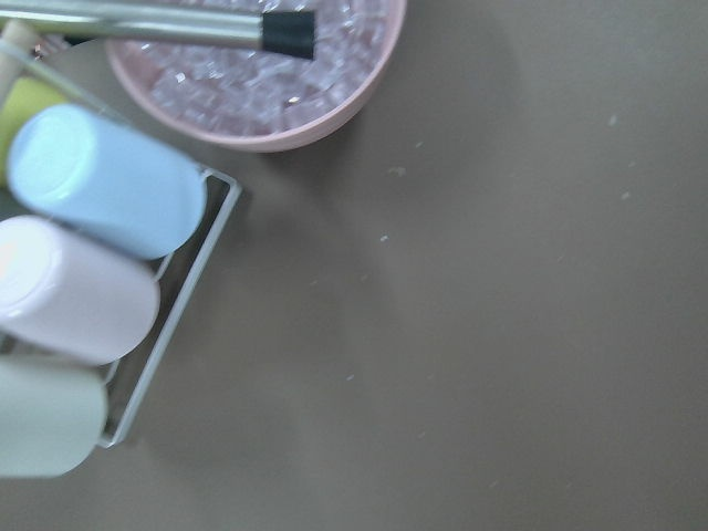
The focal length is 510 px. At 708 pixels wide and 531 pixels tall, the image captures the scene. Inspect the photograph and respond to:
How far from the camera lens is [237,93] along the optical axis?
15.02 inches

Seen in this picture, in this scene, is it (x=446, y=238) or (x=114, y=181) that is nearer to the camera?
(x=114, y=181)

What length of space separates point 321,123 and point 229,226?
12.3 cm

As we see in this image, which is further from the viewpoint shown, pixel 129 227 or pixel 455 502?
pixel 455 502

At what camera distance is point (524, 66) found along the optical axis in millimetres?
398

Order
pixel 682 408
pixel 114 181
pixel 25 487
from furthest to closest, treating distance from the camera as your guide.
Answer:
1. pixel 25 487
2. pixel 682 408
3. pixel 114 181

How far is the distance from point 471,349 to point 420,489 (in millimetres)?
106

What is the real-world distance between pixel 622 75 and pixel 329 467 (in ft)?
1.204

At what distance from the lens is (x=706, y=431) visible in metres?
0.353

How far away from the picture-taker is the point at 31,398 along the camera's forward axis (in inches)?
10.77

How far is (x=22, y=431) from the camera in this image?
26.8cm

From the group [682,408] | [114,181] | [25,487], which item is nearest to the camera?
[114,181]

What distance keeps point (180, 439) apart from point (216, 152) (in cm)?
22.8

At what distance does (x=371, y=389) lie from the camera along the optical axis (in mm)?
381

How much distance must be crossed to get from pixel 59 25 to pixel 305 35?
124 millimetres

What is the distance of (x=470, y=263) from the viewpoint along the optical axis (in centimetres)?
38.5

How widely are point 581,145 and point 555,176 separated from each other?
30 mm

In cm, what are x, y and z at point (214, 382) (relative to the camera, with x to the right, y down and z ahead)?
(-10.8, 8.8, 39.6)

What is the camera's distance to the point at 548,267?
0.379 m

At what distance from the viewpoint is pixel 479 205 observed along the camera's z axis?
39.0 centimetres

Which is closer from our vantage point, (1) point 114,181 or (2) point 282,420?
(1) point 114,181

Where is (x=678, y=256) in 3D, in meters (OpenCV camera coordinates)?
(0.233, -0.009, 0.369)

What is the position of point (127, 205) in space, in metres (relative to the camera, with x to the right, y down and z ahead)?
(-0.124, -0.035, 0.282)
